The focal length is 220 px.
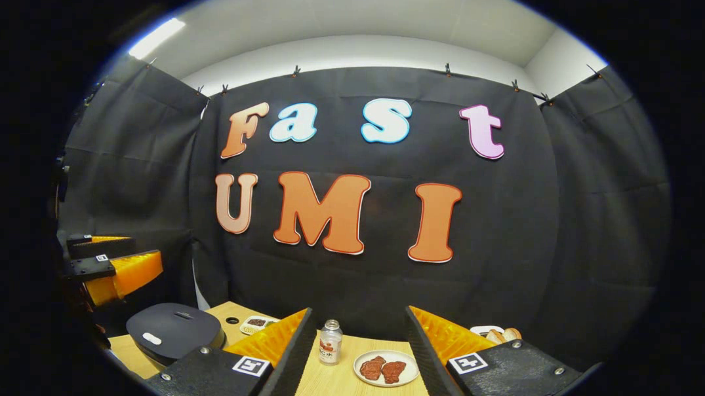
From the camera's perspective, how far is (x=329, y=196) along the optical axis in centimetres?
74.5

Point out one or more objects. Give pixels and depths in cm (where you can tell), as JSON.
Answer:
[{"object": "rice cooker", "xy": [173, 330]}, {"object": "little bottle", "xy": [330, 342], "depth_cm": 42.4}]

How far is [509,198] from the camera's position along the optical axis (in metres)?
0.628

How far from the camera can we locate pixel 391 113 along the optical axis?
75.9 cm

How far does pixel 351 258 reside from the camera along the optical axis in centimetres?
70.5

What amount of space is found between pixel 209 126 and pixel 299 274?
902 mm

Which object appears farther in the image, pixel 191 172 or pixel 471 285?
pixel 191 172

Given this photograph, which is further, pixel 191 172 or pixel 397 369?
pixel 191 172

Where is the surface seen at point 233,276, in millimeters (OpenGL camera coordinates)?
(-558, -397, -792)

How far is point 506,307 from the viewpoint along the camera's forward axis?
1.793 feet

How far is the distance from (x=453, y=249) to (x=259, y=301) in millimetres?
834

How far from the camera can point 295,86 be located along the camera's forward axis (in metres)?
0.828

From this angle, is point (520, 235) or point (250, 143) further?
point (250, 143)

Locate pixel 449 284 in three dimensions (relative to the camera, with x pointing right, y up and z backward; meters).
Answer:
(0.344, -0.339, -0.624)

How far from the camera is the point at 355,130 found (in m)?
0.769

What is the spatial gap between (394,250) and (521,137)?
0.781 metres

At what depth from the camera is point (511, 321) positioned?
20.58 inches

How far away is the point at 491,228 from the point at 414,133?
48.6cm
